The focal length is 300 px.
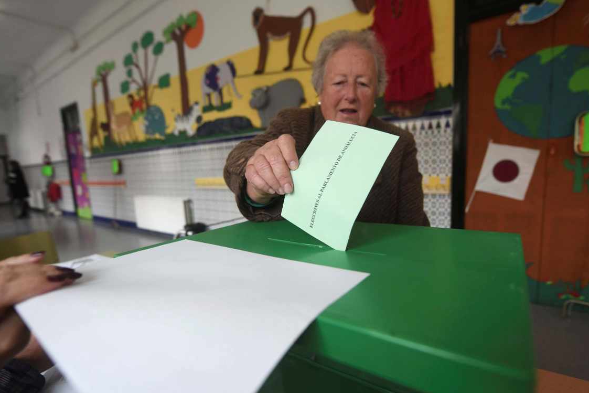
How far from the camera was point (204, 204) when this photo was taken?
3776 mm

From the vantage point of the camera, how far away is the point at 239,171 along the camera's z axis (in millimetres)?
697

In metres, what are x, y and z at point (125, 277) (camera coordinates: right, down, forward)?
(-0.21, 0.10, 0.37)

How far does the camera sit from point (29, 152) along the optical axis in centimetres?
905

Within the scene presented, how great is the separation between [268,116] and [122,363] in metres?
2.87

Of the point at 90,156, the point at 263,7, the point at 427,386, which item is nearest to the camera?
the point at 427,386

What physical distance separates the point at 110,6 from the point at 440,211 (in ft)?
17.9

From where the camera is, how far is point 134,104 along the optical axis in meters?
4.48

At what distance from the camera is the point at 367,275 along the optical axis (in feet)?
1.10

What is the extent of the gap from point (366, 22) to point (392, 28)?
251 mm

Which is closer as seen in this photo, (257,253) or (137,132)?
(257,253)

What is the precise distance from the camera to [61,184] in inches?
298

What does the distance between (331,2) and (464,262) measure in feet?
8.56

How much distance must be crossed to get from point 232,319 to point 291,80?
2741 millimetres

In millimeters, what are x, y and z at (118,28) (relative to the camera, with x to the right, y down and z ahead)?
(-2547, -2433, 4614)

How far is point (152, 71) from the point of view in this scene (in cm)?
411

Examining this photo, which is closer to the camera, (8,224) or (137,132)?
(137,132)

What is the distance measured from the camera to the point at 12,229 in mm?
6167

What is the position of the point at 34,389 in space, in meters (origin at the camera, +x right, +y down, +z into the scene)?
(-0.50, 0.37, 0.59)

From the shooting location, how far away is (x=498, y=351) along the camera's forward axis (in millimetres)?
192

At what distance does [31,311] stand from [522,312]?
17.3 inches

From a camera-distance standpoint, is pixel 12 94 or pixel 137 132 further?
pixel 12 94

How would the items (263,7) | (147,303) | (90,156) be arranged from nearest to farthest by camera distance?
1. (147,303)
2. (263,7)
3. (90,156)
